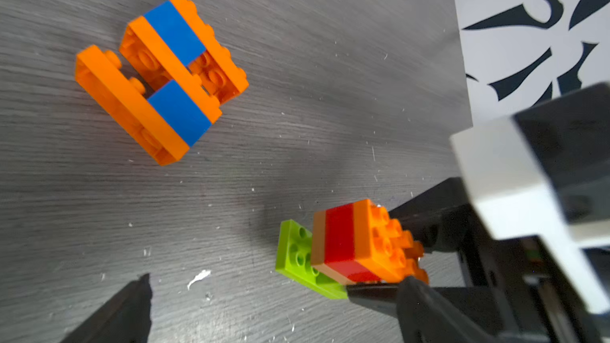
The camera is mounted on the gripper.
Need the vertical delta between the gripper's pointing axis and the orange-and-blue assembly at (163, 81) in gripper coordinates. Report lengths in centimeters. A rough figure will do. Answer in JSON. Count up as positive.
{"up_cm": 5}

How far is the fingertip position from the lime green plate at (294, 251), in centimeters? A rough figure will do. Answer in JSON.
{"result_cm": 7}

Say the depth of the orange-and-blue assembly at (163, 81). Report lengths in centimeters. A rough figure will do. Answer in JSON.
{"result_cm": 16}

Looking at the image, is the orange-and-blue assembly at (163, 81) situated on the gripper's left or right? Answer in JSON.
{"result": "left"}

